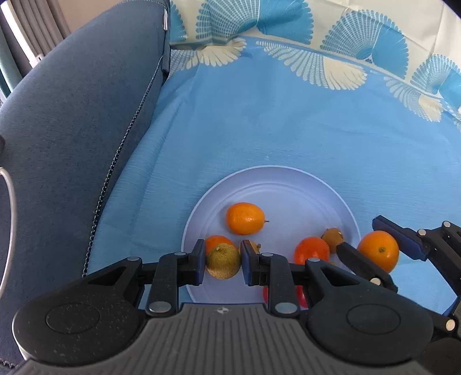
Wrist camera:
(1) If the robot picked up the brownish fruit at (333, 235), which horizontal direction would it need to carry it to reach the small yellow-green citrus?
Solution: left
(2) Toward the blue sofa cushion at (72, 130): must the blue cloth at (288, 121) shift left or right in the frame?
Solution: left
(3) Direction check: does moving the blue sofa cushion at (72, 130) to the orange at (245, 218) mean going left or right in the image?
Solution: right
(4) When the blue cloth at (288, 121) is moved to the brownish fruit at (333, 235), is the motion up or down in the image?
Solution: down
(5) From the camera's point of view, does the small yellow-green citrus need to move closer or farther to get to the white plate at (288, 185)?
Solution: farther
